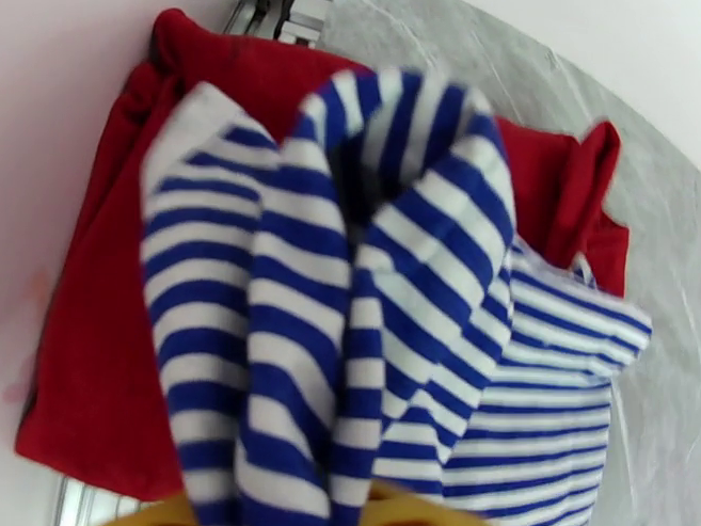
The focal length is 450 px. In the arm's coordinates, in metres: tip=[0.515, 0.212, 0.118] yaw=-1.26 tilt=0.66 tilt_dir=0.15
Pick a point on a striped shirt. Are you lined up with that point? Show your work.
Striped shirt: at (333, 280)
Spot straight below the gripper: (269, 414)
Gap right in the picture ~ -0.001 m
Gap up in the picture ~ 0.041 m
Picture right, in the arm's axes = (cos(yaw), sin(yaw)) = (cos(-1.26), sin(-1.26)) = (0.306, -0.952)
Picture up, in the arm's axes = (-sin(yaw), cos(yaw)) = (0.952, 0.306)
Move = gap right * picture right + gap up * picture up = -0.001 * (0.306, -0.952) + 0.041 * (0.952, 0.306) = (0.039, 0.013) m
Target = tip + move = (0.515, 0.212) + (0.039, 0.013) = (0.554, 0.225) m
Distance to move = sqrt(0.039**2 + 0.013**2) = 0.041 m
Lined up (within 0.02 m)? 0.041 >= 0.02, so no
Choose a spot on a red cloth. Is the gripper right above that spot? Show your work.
Red cloth: at (96, 426)
Spot straight below the gripper: (269, 414)
Gap right in the picture ~ -0.075 m
Gap up in the picture ~ -0.004 m
Picture right, in the arm's axes = (cos(yaw), sin(yaw)) = (cos(-1.26), sin(-1.26)) = (0.306, -0.952)
Picture up, in the arm's axes = (-sin(yaw), cos(yaw)) = (0.952, 0.306)
Move = gap right * picture right + gap up * picture up = -0.075 * (0.306, -0.952) + (-0.004) * (0.952, 0.306) = (-0.027, 0.070) m
Target = tip + move = (0.515, 0.212) + (-0.027, 0.070) = (0.488, 0.282) m
Distance to move = sqrt((-0.027)**2 + 0.070**2) = 0.075 m
Lined up (within 0.02 m)? 0.075 >= 0.02, so no
